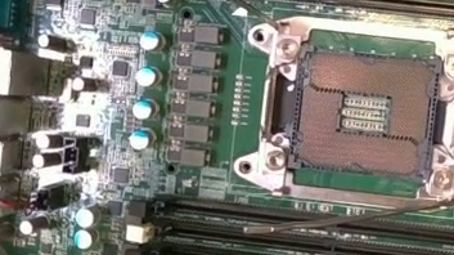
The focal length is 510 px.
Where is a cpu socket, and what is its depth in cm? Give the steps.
Location: (359, 108)
Opposite edges: (296, 105), (433, 119)
Apparent size = √((433 − 296)² + (119 − 105)²) = 138 px
Real size ≈ 5.8 cm
Depth = focal length × real size ÷ apparent size = 510 × 5.8 ÷ 138 = 21.4 cm
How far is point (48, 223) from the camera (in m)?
0.223
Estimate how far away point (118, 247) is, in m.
0.222
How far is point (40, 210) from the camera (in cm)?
20.7
